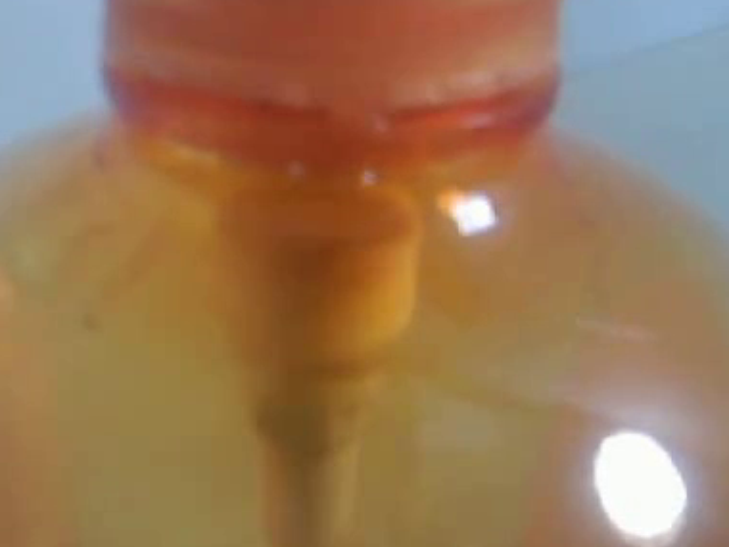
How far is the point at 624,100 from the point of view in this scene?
1.618ft

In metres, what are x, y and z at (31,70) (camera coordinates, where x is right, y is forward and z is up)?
(-0.163, 0.453, 0.100)

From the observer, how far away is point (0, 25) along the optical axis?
1.431 ft

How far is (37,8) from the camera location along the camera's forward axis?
432mm

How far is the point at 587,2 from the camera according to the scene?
0.492 m

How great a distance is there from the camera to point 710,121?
45.6 cm

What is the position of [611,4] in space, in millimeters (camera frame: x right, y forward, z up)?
(126, 493, 138)

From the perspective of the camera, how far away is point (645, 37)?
1.659 feet

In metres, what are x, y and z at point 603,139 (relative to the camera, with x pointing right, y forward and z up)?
(0.117, 0.472, 0.066)

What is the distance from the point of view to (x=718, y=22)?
1.647ft

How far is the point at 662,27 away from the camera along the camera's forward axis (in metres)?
0.503

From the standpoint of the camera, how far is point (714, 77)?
0.486 meters
